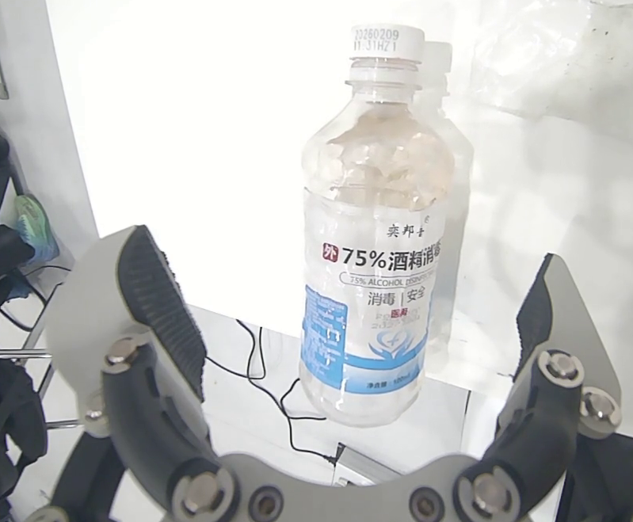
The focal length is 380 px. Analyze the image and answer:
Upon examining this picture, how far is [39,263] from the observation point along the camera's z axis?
1.684 m

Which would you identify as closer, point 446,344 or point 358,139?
point 358,139

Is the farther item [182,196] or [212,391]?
[212,391]

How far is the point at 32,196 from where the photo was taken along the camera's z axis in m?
1.568

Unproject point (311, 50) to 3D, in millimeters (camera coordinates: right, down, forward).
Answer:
(-3, -108, 188)

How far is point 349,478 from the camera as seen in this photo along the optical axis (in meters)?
1.206

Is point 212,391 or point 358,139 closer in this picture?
point 358,139

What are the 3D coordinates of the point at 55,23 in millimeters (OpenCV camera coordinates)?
(-194, -176, 274)

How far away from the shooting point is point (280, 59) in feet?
0.651

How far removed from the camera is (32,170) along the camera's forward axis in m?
1.500

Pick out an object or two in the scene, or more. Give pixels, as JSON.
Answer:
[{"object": "clear bottle", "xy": [369, 229]}, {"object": "crumpled clear plastic bag", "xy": [608, 53]}]

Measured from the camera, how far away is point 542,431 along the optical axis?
0.072 m

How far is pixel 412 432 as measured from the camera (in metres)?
1.081

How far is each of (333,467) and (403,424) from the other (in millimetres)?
377

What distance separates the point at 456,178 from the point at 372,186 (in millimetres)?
57

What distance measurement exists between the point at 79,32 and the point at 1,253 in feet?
5.343

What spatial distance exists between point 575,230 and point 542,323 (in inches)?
3.38

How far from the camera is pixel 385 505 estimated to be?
5.8cm
